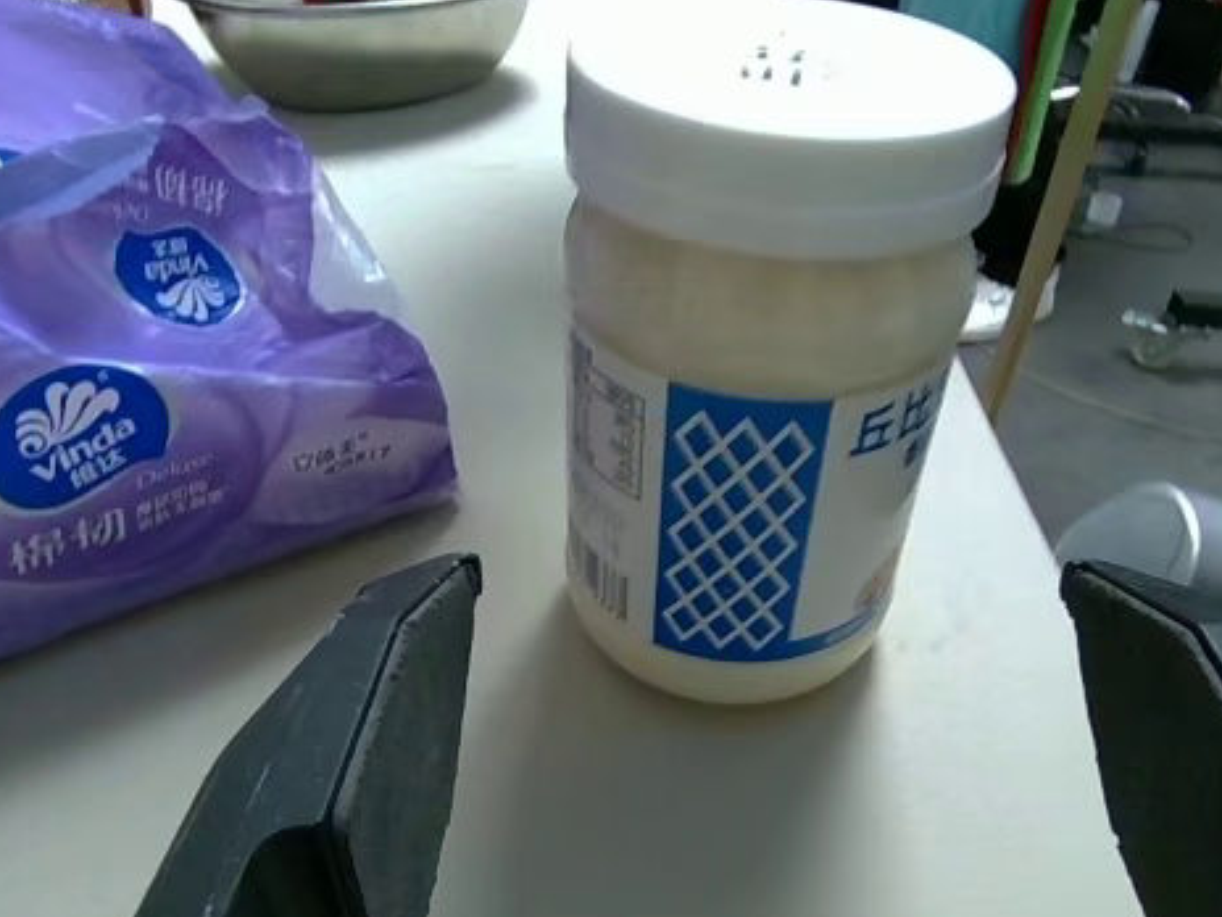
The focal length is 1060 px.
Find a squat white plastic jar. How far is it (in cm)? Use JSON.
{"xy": [788, 164], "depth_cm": 12.1}
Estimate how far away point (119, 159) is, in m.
0.156
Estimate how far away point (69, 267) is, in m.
0.150
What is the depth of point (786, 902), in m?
0.152
